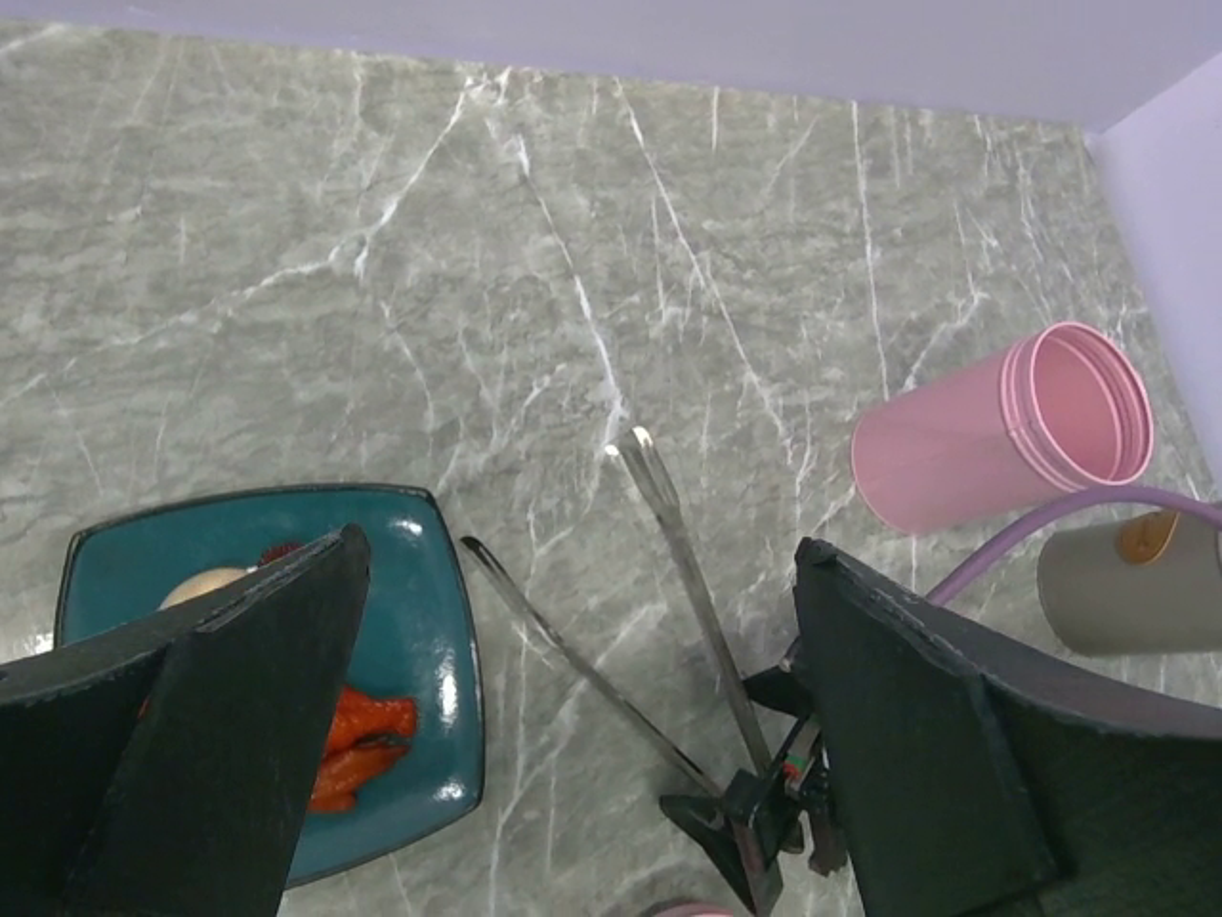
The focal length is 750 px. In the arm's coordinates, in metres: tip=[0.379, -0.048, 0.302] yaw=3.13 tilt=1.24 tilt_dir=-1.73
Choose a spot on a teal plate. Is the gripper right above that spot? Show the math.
Teal plate: at (413, 650)
Going straight down, the gripper lands at: (398, 654)
Gap right in the picture ≈ 0.007 m
Gap up in the picture ≈ 0.002 m
Picture right, in the arm's axes = (cos(yaw), sin(yaw)) = (cos(3.13), sin(3.13)) = (-1.000, 0.012)
Picture up, in the arm's axes = (-sin(yaw), cos(yaw)) = (-0.012, -1.000)
Move = gap right × picture right + gap up × picture up = 0.007 × (-1.000, 0.012) + 0.002 × (-0.012, -1.000) = (-0.007, -0.002) m
Goal = tip + move = (0.379, -0.048) + (-0.007, -0.002) = (0.372, -0.050) m
Distance to move = √((-0.007)² + (-0.002)²) = 0.007 m
Lined up (within 0.02 m)? 0.007 < 0.02, so yes
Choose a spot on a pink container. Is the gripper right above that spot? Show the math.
Pink container: at (1012, 415)
Going straight down, the gripper lands at: (398, 654)
Gap right in the picture ≈ 0.318 m
Gap up in the picture ≈ 0.139 m
Picture right, in the arm's axes = (cos(yaw), sin(yaw)) = (cos(3.13), sin(3.13)) = (-1.000, 0.012)
Picture up, in the arm's axes = (-sin(yaw), cos(yaw)) = (-0.012, -1.000)
Move = gap right × picture right + gap up × picture up = 0.318 × (-1.000, 0.012) + 0.139 × (-0.012, -1.000) = (-0.320, -0.135) m
Goal = tip + move = (0.379, -0.048) + (-0.320, -0.135) = (0.059, -0.183) m
Distance to move = √((-0.320)² + (-0.135)²) = 0.347 m
Lined up (within 0.02 m)? 0.347 ≥ 0.02, so no
